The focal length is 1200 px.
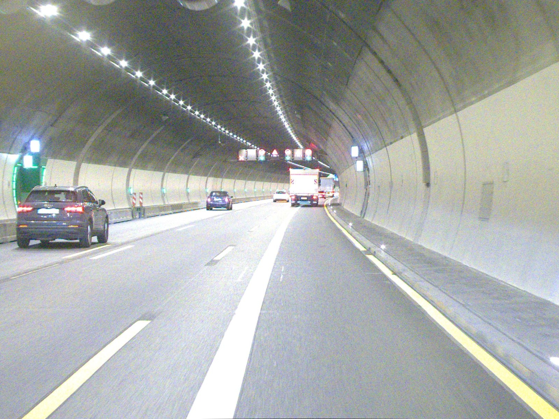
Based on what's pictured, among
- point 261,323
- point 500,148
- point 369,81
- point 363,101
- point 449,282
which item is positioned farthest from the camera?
point 363,101

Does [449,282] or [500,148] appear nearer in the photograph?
[449,282]

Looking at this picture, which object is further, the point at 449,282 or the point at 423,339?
the point at 449,282

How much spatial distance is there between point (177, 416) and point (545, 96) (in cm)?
973

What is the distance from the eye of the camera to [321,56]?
44.3 meters

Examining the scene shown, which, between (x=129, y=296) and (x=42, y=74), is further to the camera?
(x=42, y=74)

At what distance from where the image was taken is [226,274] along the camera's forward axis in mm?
21853

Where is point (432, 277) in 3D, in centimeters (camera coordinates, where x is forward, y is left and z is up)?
(1948, -249, -111)

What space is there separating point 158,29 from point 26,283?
3091 centimetres

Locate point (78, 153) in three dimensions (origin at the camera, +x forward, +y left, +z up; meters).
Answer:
(67.43, 11.27, 3.15)

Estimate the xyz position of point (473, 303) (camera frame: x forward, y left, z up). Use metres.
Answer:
(15.24, -2.48, -1.19)

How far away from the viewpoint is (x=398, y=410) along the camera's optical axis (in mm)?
8486

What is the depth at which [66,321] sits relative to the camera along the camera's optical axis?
1443cm

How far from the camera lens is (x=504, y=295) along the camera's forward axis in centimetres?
1612

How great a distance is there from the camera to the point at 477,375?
9918 millimetres

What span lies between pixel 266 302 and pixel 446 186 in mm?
13772

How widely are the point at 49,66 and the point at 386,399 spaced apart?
134 feet

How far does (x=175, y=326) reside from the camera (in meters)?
13.8

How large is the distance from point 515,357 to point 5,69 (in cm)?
3581

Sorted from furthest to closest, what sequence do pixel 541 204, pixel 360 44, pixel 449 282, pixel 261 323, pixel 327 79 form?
pixel 327 79
pixel 360 44
pixel 449 282
pixel 541 204
pixel 261 323

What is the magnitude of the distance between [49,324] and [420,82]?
55.4ft

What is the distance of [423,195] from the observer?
35.1 metres

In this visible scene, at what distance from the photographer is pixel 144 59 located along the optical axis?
2273 inches
